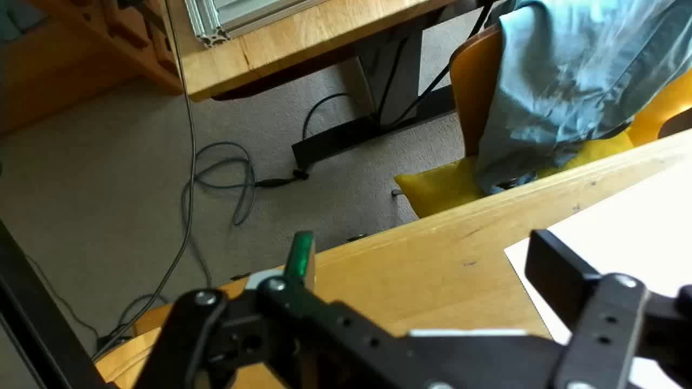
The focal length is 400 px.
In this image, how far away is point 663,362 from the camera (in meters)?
0.115

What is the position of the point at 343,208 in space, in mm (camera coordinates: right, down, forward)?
(-12, 33, 1097)

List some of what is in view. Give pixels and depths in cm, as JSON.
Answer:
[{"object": "blue-grey garment", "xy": [573, 81], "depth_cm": 40.9}]

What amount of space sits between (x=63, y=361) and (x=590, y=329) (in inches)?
10.25

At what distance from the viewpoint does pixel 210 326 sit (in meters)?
0.097

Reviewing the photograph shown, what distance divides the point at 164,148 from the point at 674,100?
1213mm

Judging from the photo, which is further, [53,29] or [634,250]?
[53,29]

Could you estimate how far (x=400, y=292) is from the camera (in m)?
0.443

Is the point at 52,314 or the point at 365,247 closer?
the point at 52,314

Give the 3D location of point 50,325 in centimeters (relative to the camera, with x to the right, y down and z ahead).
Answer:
(-17.2, 7.4, 22.9)

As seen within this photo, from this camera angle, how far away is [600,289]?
111mm

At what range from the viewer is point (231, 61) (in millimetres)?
483

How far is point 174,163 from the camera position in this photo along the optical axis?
3.937ft

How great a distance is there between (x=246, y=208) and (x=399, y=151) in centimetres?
46.6

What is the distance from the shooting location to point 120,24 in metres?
0.938

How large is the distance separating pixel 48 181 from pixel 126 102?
1.179ft

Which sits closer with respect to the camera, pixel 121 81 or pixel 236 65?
pixel 236 65

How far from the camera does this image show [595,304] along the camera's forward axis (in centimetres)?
9.7
